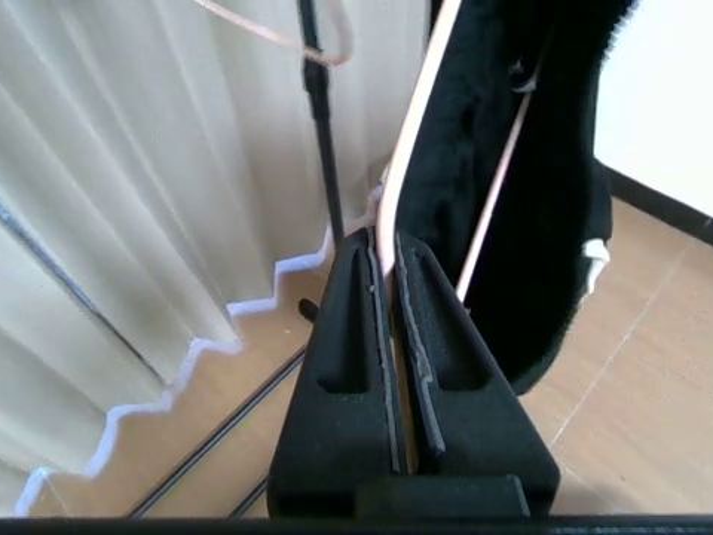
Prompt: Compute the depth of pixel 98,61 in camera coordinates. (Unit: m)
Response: Around 0.687 m.

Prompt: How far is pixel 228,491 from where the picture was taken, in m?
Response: 1.085 m from the camera.

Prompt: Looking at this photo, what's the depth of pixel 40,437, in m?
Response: About 0.965 m from the camera.

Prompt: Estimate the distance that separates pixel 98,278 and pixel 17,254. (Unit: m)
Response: Best guess: 0.154 m.

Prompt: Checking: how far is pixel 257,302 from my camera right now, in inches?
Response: Maybe 51.8 in.

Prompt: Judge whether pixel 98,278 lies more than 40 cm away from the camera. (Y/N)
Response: Y.

